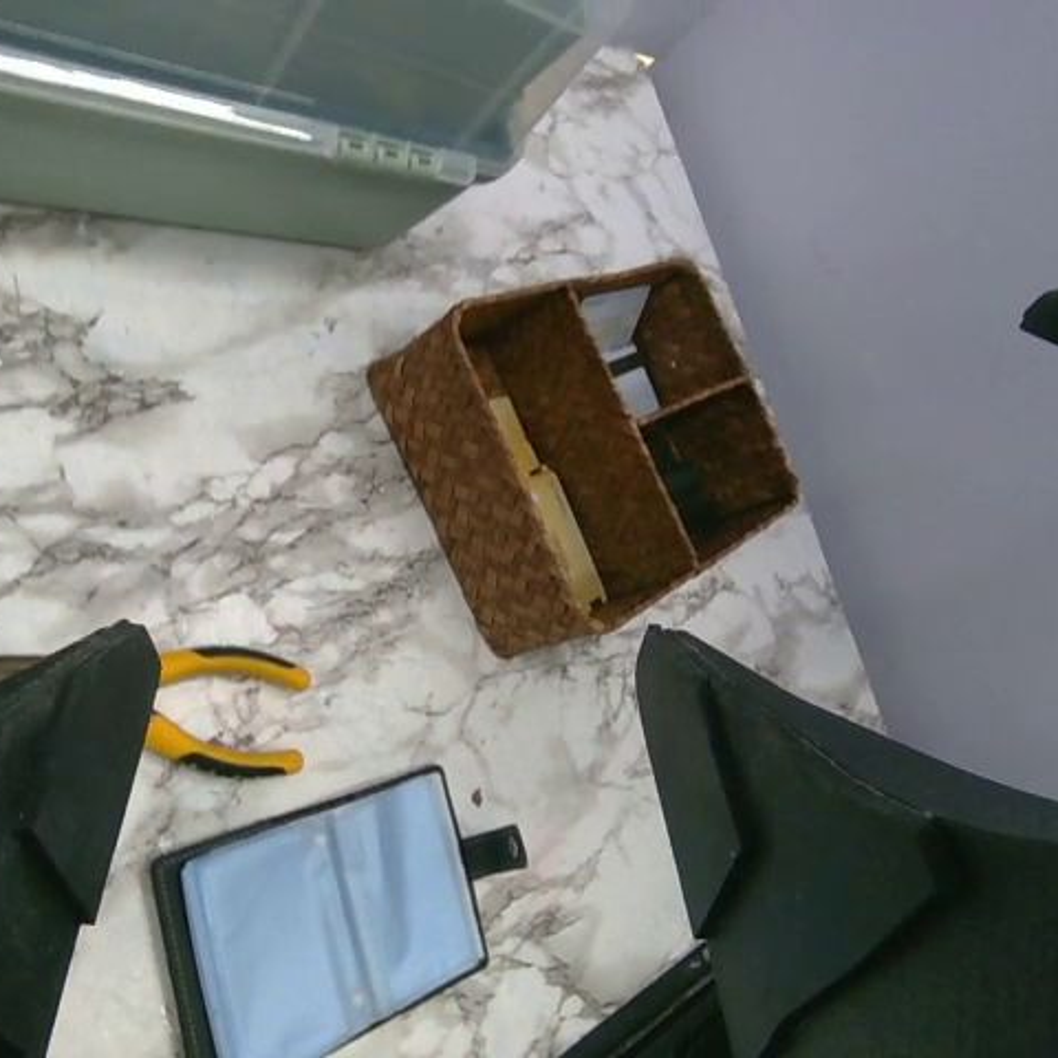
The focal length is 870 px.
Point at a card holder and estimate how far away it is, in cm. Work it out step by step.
Pixel: (320, 920)
Endpoints: (173, 978), (525, 861)
Size in the image = √((525 - 173)² + (978 - 861)²) = 371 px
Actual size ≈ 17.1 cm
Distance = focal length · actual size / size in the image = 870 · 17.1 / 371 = 40.1 cm
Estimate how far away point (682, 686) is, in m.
0.130
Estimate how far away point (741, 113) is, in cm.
79.3
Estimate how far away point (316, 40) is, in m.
0.338
